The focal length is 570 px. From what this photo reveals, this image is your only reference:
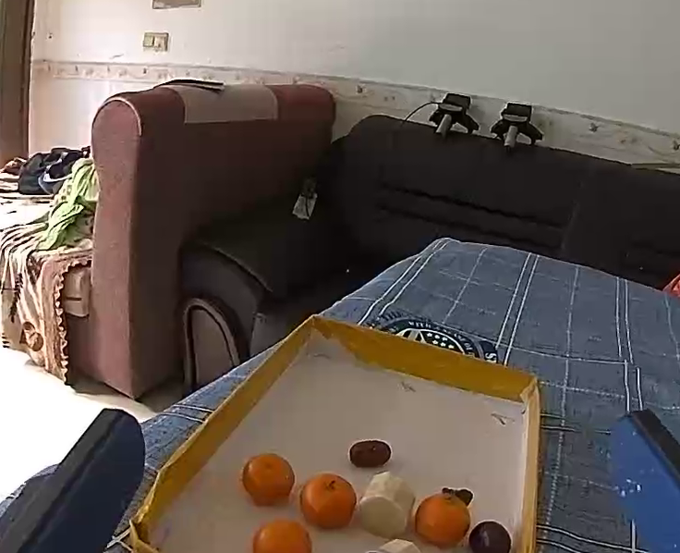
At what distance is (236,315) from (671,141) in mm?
1509

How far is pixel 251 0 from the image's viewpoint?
220.3cm

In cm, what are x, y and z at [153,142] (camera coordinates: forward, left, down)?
(137.6, 48.1, -33.6)

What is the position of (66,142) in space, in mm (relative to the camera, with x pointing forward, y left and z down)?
(2939, 1586, -745)

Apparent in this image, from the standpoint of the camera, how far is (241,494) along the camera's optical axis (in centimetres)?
37.5

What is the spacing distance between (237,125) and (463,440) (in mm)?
1360

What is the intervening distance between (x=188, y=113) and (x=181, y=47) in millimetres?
1209

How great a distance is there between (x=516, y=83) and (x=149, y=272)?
135.9cm

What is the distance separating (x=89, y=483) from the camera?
8.5 centimetres

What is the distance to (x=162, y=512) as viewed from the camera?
327 millimetres

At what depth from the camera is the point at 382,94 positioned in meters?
2.07

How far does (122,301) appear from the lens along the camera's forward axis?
1.53 m

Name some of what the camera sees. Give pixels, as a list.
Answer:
- yellow-rimmed tray (516, 460)

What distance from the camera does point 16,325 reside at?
1.77 m

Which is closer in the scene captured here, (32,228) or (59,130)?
(32,228)

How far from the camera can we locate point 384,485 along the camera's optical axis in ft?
1.17

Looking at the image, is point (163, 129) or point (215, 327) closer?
point (163, 129)

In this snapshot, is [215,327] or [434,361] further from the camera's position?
[215,327]
